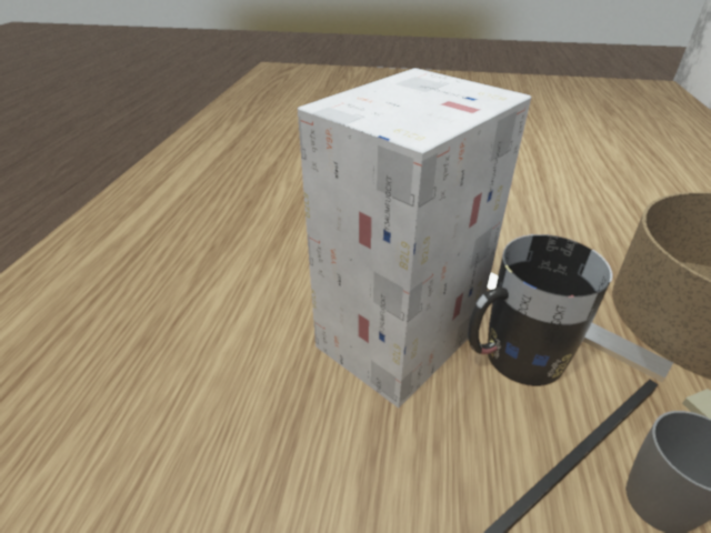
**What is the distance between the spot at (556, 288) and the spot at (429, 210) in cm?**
21.7

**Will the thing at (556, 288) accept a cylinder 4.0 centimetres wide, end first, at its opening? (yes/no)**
Yes.

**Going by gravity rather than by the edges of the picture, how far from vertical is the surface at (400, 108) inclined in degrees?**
90

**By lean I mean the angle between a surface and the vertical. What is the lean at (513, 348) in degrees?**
4

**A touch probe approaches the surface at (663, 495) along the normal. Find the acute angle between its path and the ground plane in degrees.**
4

